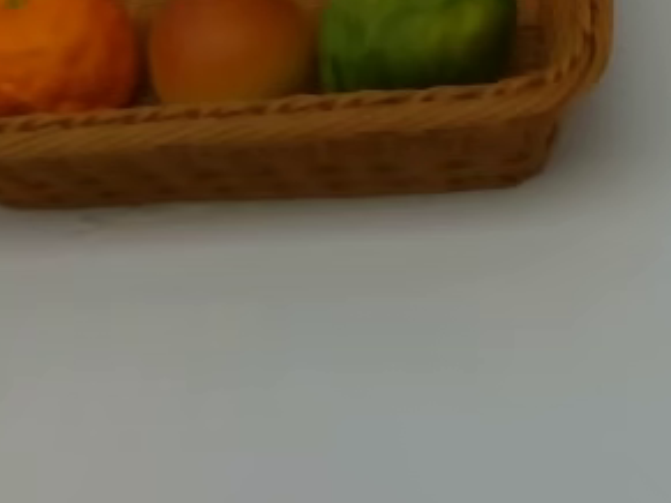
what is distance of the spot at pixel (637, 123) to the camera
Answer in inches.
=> Approx. 21.8 inches
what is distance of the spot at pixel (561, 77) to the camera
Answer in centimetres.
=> Approx. 47.7 centimetres
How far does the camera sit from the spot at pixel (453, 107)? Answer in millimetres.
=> Approx. 480 millimetres
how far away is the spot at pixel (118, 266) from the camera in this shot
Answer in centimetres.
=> Approx. 55.6 centimetres
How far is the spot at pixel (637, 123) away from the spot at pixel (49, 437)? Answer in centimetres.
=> Approx. 25.6 centimetres
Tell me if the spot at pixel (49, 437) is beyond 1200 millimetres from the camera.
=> No
